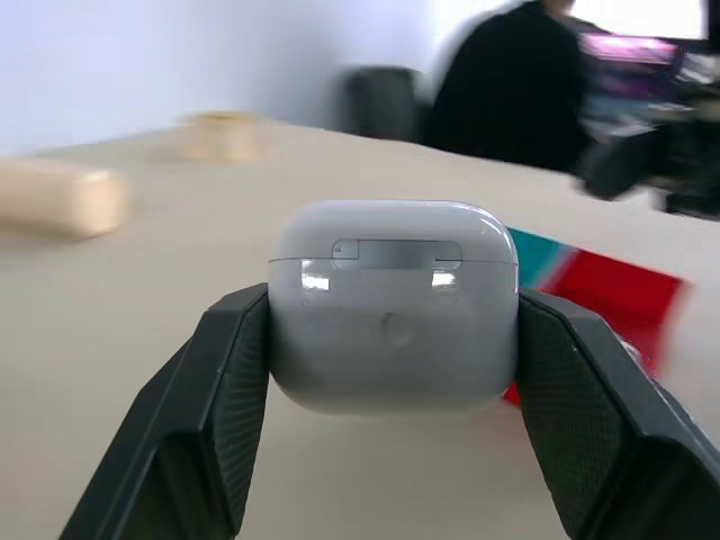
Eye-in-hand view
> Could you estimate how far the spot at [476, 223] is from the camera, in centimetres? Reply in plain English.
In this image, the depth of the spot at [476, 223] is roughly 9.0 centimetres.
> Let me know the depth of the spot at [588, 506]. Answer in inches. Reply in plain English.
The depth of the spot at [588, 506] is 2.5 inches.
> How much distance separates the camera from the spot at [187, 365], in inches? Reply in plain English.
The spot at [187, 365] appears at a camera distance of 2.6 inches.
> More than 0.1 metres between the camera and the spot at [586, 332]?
no
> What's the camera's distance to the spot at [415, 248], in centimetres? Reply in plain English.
The distance from the camera to the spot at [415, 248] is 8.7 centimetres.
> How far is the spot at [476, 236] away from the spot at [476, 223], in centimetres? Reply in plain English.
In the real scene, the spot at [476, 236] and the spot at [476, 223] are separated by 0.3 centimetres, point to point.
